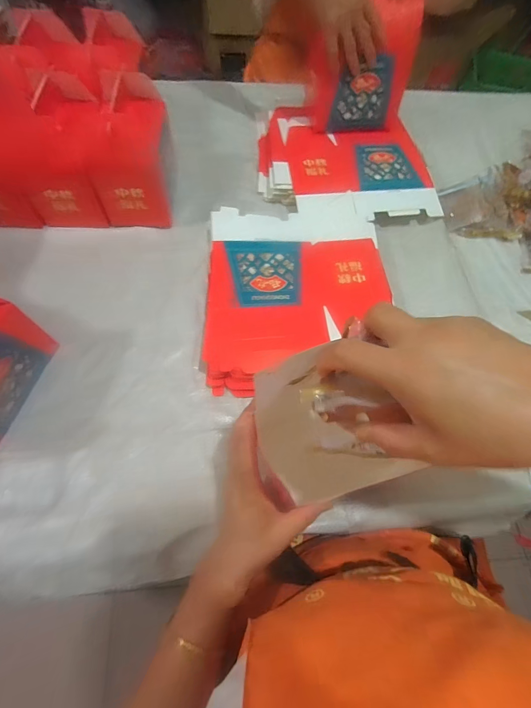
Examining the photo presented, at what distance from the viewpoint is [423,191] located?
61.7cm

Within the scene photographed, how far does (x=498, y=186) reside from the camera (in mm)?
668

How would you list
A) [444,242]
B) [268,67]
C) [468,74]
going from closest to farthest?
[444,242] < [268,67] < [468,74]

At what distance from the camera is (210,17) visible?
1.511 metres

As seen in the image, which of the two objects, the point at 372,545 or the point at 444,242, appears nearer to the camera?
the point at 372,545

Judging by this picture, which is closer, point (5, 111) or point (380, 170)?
point (5, 111)

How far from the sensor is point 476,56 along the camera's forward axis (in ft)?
4.940

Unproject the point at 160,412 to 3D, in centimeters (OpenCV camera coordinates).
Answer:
(-14.6, 8.1, 46.6)

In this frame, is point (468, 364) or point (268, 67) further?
point (268, 67)

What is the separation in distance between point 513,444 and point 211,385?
1.225ft

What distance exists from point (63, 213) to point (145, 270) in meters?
0.167

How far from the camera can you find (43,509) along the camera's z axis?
412 millimetres

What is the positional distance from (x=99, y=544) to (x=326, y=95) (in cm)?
79.0

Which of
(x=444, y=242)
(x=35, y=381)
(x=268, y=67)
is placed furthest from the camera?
(x=268, y=67)

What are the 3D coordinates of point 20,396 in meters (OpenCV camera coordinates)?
(-0.334, 0.058, 0.457)

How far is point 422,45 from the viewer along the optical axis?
144.4 centimetres

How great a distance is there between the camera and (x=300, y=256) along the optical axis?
53.6cm

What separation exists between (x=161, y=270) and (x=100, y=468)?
0.322 meters

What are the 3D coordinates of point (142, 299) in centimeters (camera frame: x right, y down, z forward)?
(-19.7, -8.8, 54.0)

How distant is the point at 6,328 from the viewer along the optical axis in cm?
39.8

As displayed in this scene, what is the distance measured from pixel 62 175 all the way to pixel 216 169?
0.283 m

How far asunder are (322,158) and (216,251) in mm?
296

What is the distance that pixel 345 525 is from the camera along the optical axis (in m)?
0.422
